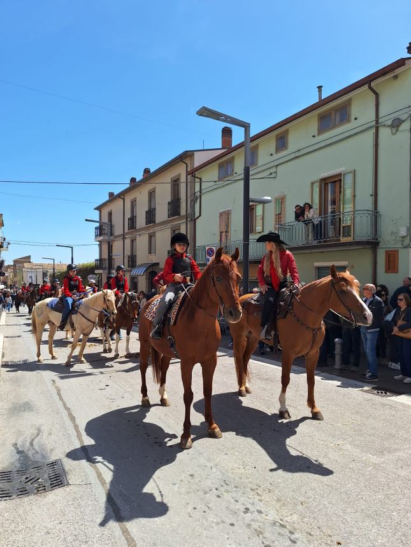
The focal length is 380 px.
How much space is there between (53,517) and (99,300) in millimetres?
6520

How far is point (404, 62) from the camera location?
11.2m

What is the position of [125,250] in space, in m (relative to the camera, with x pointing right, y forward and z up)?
(-7.67, 36.25, 2.16)

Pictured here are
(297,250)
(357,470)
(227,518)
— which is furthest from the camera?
(297,250)

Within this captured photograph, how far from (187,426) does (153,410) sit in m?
1.43

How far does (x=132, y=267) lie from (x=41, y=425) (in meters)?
29.3

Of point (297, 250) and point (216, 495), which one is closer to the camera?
point (216, 495)

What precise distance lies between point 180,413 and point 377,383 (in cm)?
429

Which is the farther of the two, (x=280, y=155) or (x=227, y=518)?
(x=280, y=155)

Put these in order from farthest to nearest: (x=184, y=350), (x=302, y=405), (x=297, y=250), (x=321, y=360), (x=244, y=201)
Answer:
1. (x=297, y=250)
2. (x=244, y=201)
3. (x=321, y=360)
4. (x=302, y=405)
5. (x=184, y=350)

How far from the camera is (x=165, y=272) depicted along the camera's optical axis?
564cm

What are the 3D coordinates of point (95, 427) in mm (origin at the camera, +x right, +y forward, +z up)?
(-1489, 5152, -2091)

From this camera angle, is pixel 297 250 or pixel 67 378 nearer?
pixel 67 378

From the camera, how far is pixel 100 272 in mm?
42906

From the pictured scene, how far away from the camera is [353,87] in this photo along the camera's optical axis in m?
12.9

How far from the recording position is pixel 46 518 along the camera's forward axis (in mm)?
3133

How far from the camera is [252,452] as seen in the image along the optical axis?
441cm

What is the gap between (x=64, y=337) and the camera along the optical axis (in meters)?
14.8

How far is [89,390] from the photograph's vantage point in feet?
23.0

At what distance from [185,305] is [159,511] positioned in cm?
240

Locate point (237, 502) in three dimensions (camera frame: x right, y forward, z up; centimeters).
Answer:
(29, 338, -204)

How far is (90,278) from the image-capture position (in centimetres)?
1510

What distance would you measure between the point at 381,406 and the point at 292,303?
2.27 metres
